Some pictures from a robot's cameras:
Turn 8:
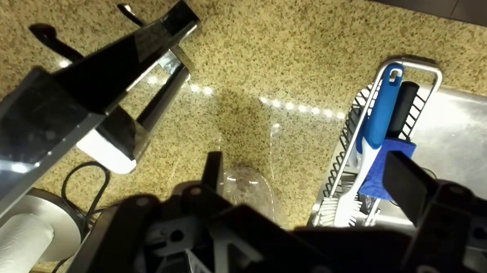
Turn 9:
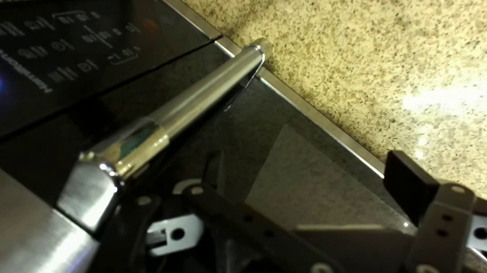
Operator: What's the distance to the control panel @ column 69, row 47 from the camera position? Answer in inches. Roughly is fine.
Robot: 7 inches
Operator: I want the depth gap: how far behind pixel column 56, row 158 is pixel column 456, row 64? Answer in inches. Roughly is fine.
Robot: 6 inches
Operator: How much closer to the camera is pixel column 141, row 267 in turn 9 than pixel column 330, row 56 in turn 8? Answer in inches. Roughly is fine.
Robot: 13 inches
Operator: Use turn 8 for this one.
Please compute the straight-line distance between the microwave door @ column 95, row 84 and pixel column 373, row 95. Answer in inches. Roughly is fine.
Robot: 15 inches
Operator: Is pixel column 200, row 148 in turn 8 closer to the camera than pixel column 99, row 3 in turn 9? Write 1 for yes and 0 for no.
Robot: 0
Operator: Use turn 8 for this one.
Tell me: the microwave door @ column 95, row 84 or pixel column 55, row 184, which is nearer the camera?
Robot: The microwave door @ column 95, row 84
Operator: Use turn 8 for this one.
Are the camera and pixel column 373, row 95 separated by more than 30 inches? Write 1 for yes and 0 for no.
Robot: 0
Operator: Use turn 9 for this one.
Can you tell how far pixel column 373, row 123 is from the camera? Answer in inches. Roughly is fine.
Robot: 13 inches
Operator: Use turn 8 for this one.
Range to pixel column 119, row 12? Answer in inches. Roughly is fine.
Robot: 15 inches
